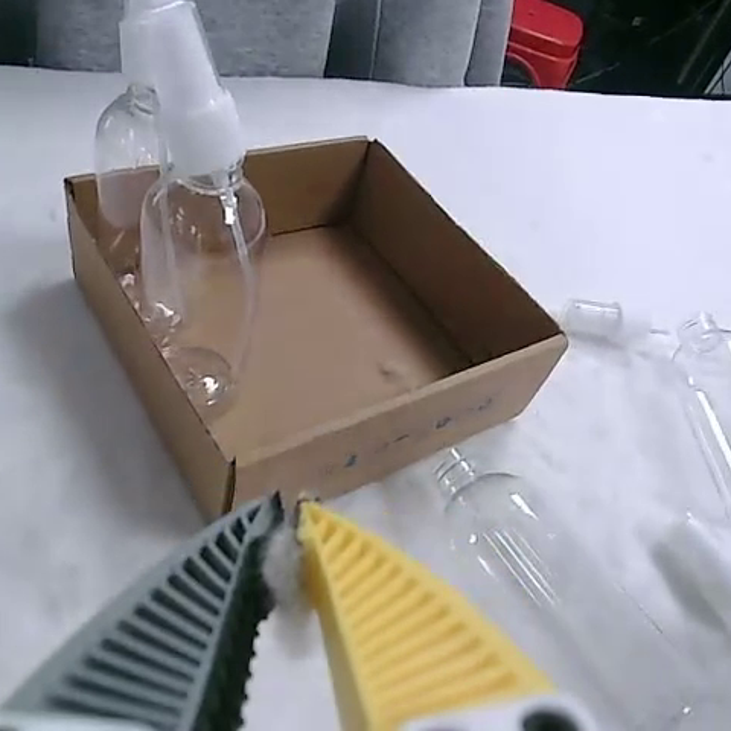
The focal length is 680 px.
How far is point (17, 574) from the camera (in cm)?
24.1
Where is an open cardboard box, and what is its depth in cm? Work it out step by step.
Position in the image: (501, 326)
Opposite edges: (248, 154), (396, 470)
Span in the image = sqrt((396 - 248)**2 + (470 - 154)**2) = 349 px
True span ~ 16.9 cm
Depth = focal length * true span / span in the image = 680 * 16.9 / 349 = 32.9 cm
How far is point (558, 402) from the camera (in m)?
0.348
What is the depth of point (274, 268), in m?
0.373
